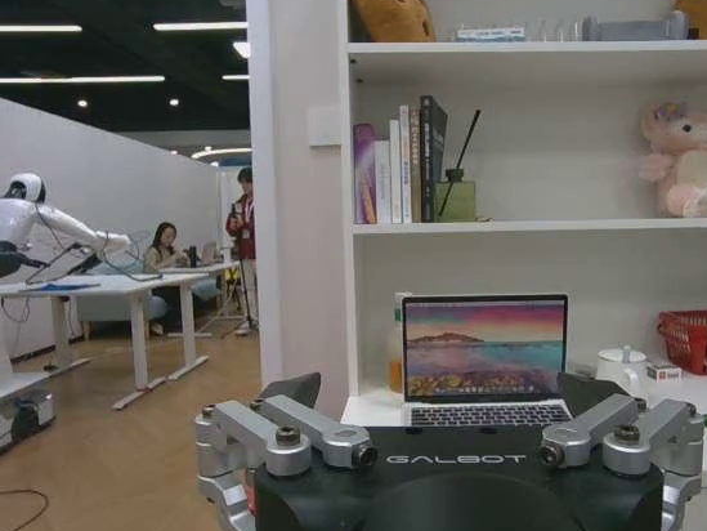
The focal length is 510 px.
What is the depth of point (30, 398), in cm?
268.9
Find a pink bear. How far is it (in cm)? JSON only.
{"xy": [688, 169], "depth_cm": 111.3}
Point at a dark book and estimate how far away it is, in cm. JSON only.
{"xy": [433, 116], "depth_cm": 103.2}
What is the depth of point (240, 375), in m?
3.66
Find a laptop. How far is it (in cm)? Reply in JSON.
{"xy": [484, 356], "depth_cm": 92.5}
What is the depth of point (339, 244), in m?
1.24
